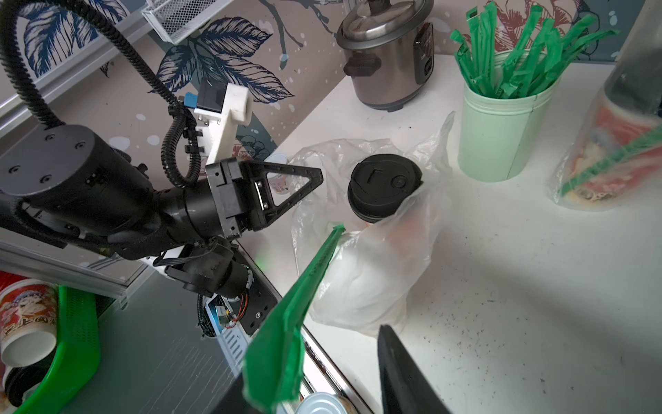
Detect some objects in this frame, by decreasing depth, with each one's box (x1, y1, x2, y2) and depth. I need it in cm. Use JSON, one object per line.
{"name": "silver rice cooker", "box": [336, 0, 434, 112], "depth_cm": 46.3}
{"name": "green plastic basket", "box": [16, 286, 101, 414], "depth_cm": 45.7}
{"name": "light green container", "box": [458, 51, 558, 182], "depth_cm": 33.5}
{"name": "black cup lid", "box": [348, 154, 422, 223], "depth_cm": 26.1}

